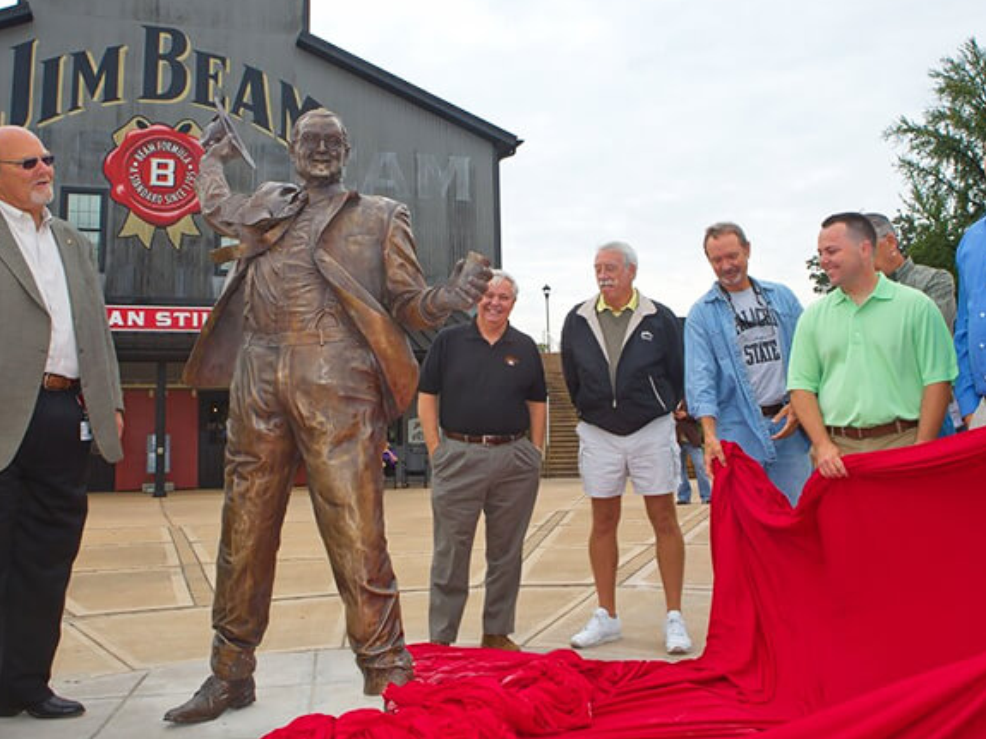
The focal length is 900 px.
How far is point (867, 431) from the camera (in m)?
3.81
